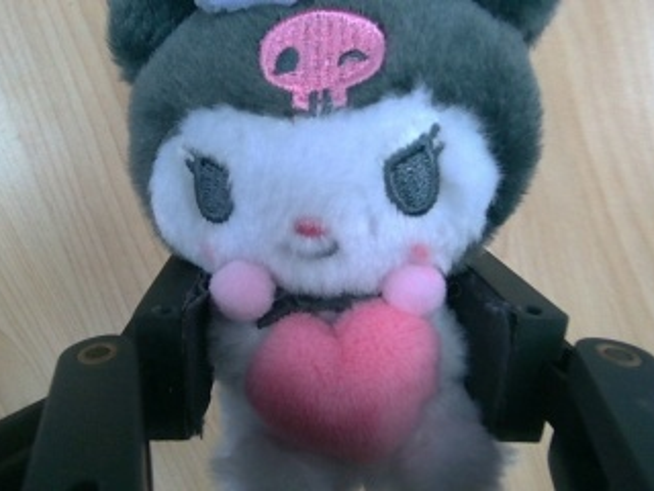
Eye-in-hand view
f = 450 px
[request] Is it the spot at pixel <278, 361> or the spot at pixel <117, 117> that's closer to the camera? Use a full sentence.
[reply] Comparing how far the spot at pixel <278, 361> and the spot at pixel <117, 117> are from the camera, the nearer is the spot at pixel <278, 361>.
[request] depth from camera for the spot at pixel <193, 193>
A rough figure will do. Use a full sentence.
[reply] From the lens, the spot at pixel <193, 193> is about 0.07 m away.
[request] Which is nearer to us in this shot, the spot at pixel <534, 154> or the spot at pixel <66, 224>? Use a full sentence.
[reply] Depth-wise, of the spot at pixel <534, 154> and the spot at pixel <66, 224>, the nearer is the spot at pixel <534, 154>.
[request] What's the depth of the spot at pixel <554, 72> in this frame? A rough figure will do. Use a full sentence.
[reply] The spot at pixel <554, 72> lies at roughly 0.25 m from the camera.
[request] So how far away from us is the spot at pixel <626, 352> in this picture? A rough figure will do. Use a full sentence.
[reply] Seen from the camera, the spot at pixel <626, 352> lies at a depth of 0.07 m.
